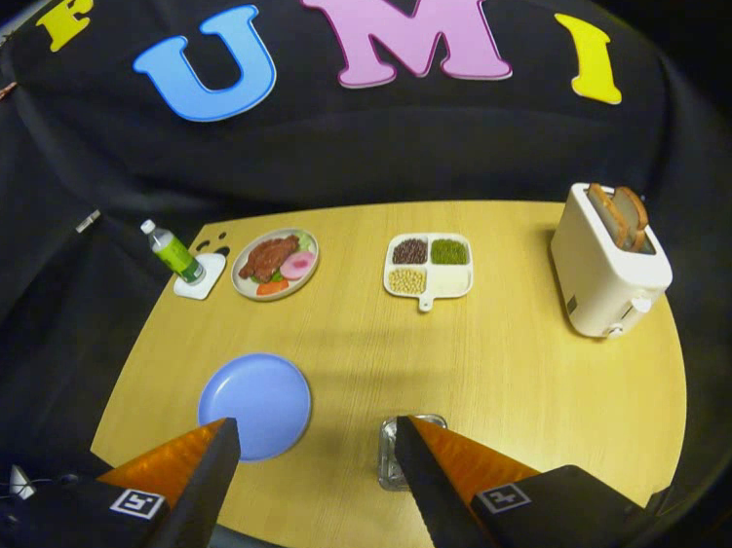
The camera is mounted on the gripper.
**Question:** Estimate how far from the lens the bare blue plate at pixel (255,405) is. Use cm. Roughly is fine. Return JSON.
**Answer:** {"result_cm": 44}

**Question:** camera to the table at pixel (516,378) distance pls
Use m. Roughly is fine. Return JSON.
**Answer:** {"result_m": 0.39}

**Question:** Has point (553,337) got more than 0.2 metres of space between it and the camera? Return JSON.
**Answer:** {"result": true}

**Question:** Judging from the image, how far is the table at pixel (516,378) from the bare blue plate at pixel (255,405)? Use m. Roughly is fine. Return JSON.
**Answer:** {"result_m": 0.40}

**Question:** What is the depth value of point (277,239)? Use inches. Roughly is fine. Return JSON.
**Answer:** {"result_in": 28}

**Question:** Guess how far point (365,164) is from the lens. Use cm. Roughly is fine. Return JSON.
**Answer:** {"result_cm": 72}

